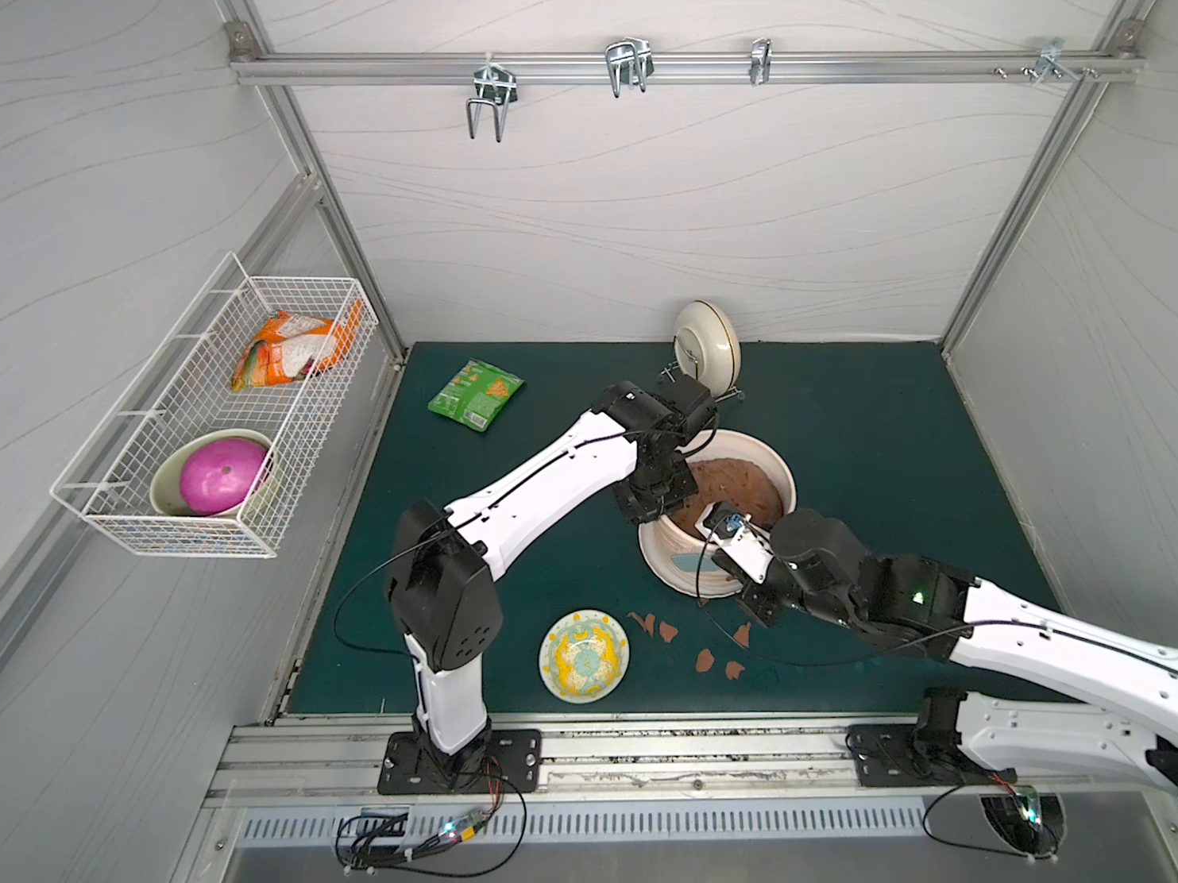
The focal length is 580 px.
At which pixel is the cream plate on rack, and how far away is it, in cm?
(705, 343), 101.1 cm
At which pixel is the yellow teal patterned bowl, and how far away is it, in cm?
(584, 654), 82.7 cm
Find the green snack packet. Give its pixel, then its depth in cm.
(477, 392), 112.0 cm
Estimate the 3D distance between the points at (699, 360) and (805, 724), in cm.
57.7
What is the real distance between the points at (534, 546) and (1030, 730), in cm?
52.3
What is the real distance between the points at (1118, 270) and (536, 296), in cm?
96.6
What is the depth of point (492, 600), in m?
0.477
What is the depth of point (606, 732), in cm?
78.5
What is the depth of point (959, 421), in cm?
113.3
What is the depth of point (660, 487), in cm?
68.4
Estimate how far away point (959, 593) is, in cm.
50.4
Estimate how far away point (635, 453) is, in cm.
56.8
